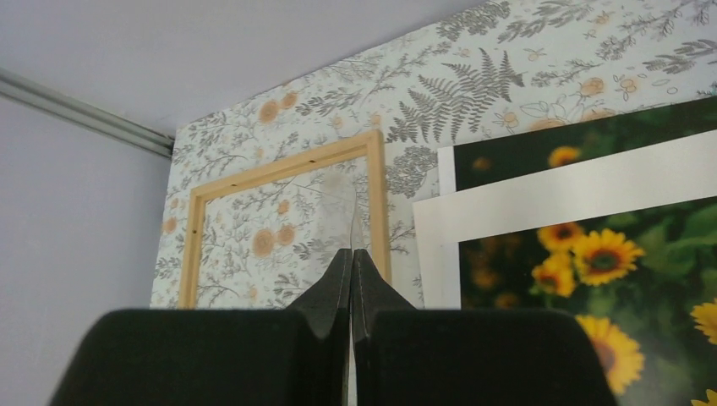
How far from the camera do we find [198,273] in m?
0.541

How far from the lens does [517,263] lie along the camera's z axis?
12.64 inches

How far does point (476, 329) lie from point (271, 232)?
0.470 m

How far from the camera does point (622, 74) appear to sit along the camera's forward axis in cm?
31.7

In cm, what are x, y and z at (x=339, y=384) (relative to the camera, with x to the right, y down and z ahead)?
(-0.4, 3.0, 6.2)

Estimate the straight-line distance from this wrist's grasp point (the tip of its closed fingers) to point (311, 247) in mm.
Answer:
303

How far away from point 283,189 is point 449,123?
0.234 m

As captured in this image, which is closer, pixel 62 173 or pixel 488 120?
pixel 488 120

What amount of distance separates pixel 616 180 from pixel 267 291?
39.2cm

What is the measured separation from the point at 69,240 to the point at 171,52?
328 millimetres

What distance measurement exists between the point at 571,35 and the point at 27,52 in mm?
649

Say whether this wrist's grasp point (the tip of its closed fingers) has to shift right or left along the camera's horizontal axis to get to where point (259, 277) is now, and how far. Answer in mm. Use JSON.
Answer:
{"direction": "left", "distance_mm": 130}

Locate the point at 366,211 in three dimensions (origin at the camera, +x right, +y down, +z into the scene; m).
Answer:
(0.007, 0.005, 0.418)

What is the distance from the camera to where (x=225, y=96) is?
58.1 cm

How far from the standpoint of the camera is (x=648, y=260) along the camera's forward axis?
0.274m

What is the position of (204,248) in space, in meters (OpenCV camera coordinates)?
(-0.236, 0.063, 0.549)

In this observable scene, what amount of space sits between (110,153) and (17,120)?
124mm

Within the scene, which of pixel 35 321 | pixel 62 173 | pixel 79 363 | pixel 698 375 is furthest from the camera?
pixel 62 173

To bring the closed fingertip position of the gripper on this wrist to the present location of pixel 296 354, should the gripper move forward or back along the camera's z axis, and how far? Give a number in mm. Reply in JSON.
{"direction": "back", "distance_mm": 112}

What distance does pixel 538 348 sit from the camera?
0.108 feet

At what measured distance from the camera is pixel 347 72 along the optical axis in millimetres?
488

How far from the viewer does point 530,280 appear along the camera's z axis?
31.3cm

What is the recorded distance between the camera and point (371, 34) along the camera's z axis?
46.1 centimetres

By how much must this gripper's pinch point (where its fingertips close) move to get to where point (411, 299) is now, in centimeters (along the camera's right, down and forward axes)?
(5.3, 7.4, 21.6)

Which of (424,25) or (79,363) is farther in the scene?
(424,25)

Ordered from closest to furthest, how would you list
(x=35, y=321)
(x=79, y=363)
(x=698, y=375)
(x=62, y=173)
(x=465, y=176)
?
1. (x=79, y=363)
2. (x=698, y=375)
3. (x=465, y=176)
4. (x=35, y=321)
5. (x=62, y=173)

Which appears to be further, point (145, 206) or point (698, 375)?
point (145, 206)
